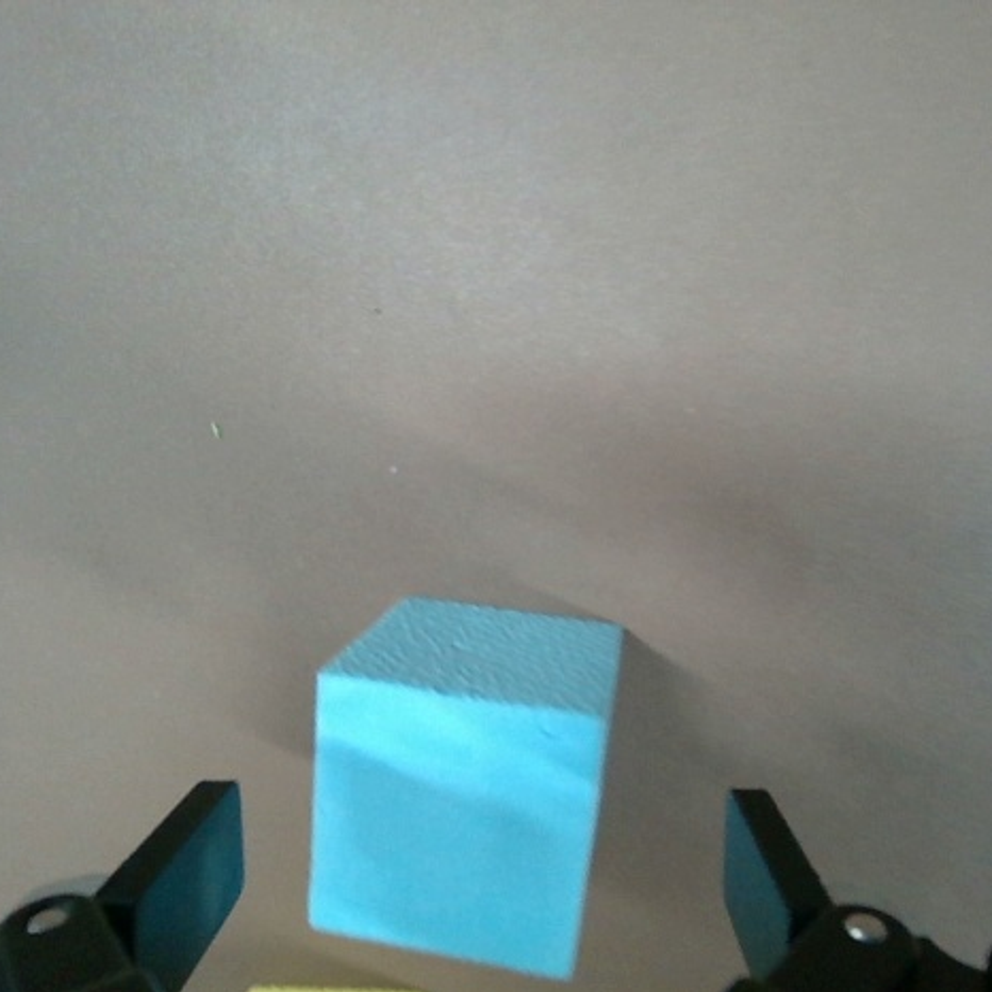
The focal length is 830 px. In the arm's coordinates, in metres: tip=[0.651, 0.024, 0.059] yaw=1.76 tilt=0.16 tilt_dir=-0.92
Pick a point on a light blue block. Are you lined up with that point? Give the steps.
Light blue block: pixel (460, 714)
Spot straight below the gripper: (485, 830)
Gap right in the image ≈ -0.005 m
Gap up in the image ≈ 0.024 m
Image right, in the arm's axes = (cos(yaw), sin(yaw)) = (cos(1.76), sin(1.76)) = (-0.188, 0.982)
Image up, in the arm's axes = (-sin(yaw), cos(yaw)) = (-0.982, -0.188)
Move = gap right × image right + gap up × image up = -0.005 × (-0.188, 0.982) + 0.024 × (-0.982, -0.188) = (-0.023, -0.009) m
Target = tip + move = (0.651, 0.024) + (-0.023, -0.009) = (0.628, 0.015) m
Length of the move = √((-0.023)² + (-0.009)²) = 0.025 m
Lined up (within 0.02 m)? 0.025 ≥ 0.02, so no
